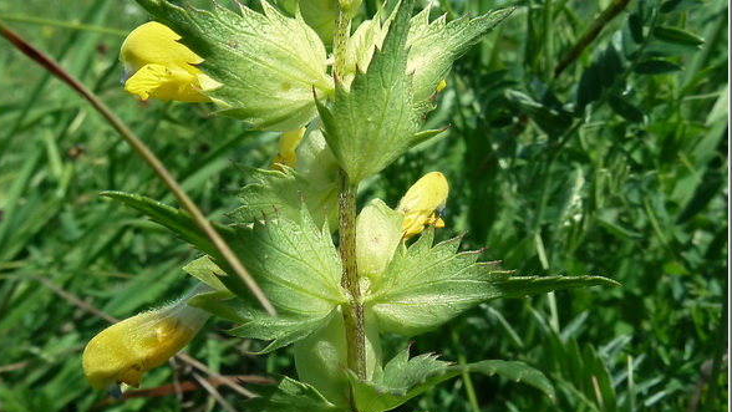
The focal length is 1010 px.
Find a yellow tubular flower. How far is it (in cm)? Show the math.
Position in the image: (141, 342)
Endpoints: (86, 376), (209, 290)
Span in pixels = √((209 - 86)² + (376 - 290)²) = 150 px
Physical span ≈ 1.6 cm
Depth = focal length × physical span / span in pixels = 1010 × 1.6 / 150 = 10.8 cm
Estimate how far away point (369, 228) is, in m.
0.11
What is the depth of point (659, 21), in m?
0.14
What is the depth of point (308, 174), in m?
0.11
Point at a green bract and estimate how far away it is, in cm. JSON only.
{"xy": [253, 60], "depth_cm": 10.0}
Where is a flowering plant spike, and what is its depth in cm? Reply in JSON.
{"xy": [330, 306], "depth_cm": 10.4}
